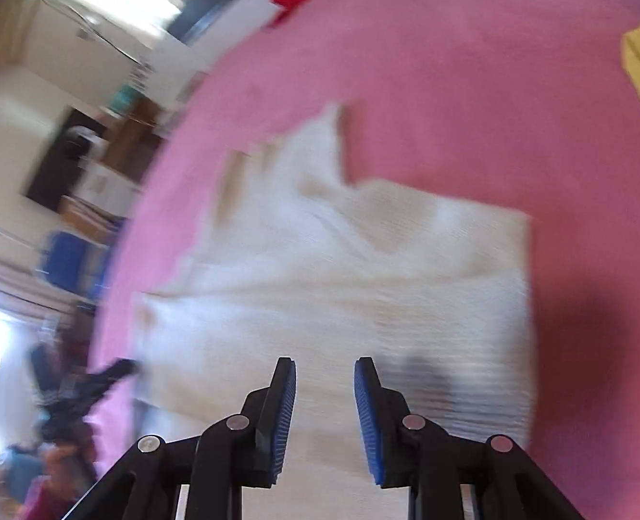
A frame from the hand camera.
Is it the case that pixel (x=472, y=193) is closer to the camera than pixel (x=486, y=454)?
No
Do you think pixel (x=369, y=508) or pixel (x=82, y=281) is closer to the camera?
Pixel (x=369, y=508)
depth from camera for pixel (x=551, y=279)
About 11.8 cm
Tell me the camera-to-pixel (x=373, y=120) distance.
About 25.4 cm
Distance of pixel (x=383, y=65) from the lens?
About 29.1 cm
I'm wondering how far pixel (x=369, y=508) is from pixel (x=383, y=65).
About 40.7 cm
